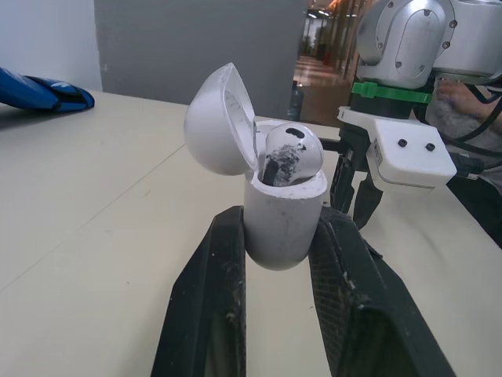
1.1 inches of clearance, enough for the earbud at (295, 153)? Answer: yes
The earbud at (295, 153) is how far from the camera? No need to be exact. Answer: 3 inches
